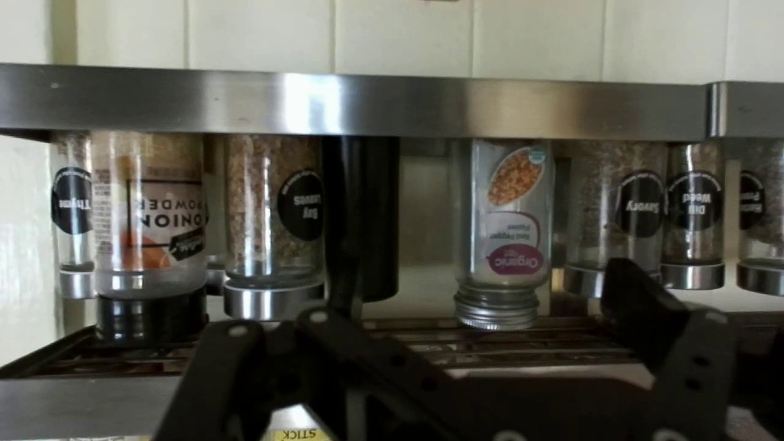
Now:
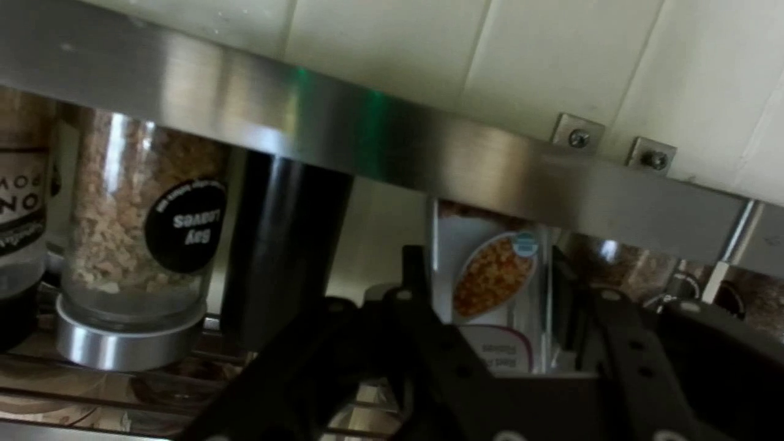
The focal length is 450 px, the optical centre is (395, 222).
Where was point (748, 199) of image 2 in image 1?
[712, 84]
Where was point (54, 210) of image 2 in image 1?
[206, 236]
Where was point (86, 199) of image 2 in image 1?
[236, 200]
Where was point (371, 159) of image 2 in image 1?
[415, 122]
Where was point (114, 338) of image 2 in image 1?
[268, 293]
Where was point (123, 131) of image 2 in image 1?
[253, 146]
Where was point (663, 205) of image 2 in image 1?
[641, 103]
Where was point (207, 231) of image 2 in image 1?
[315, 210]
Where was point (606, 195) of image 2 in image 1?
[593, 106]
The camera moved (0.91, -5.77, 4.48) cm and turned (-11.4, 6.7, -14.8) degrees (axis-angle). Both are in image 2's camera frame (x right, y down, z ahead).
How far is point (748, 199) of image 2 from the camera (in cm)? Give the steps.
Match in image 1: (712, 84)
Lens distortion: small
Corrected for the turn = (712, 84) rotated by (11.4, -6.7, 14.8) degrees = (691, 76)
Disparity in y = 76 − 199 = -123 px
Pixels from centre = 76 − 222 = -146 px
Depth = (focal length × move down − pixels from centre × move ahead) / disparity = (450 × (-5.77) − (-146) × 4.48) / (-123) = (-2596.5 − (-654.08)) / (-123) = -1942.42 / (-123) = 15.8 cm
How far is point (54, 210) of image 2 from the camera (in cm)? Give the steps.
Match in image 1: (206, 236)
Lens distortion: small
Corrected for the turn = (206, 236) rotated by (11.4, -6.7, 14.8) degrees = (150, 84)
Disparity in y = 84 − 210 = -126 px
Pixels from centre = 84 − 222 = -138 px
Depth = (focal length × move down − pixels from centre × move ahead) / disparity = (450 × (-5.77) − (-138) × 4.48) / (-126) = (-2596.5 − (-618.24)) / (-126) = -1978.26 / (-126) = 15.7 cm
